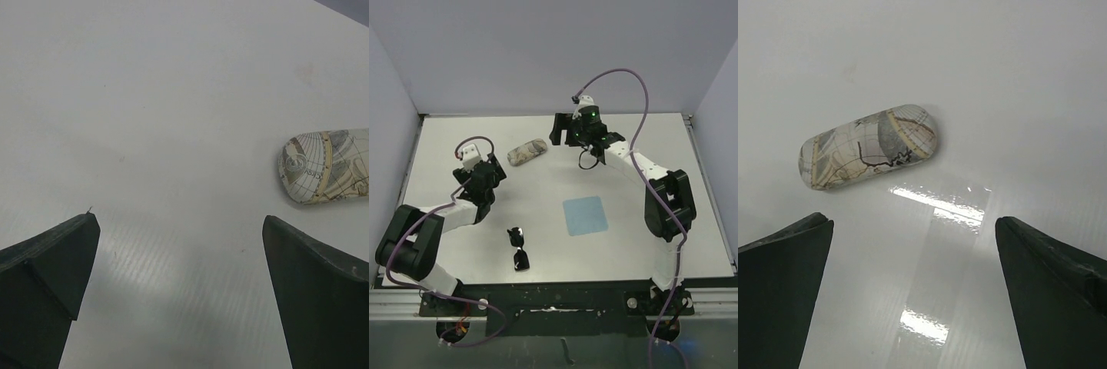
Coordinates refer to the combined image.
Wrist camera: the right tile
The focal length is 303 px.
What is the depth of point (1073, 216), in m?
0.264
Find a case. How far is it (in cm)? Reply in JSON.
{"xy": [869, 146], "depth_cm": 30.1}
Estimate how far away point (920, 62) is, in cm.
34.0
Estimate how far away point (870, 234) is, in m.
0.324
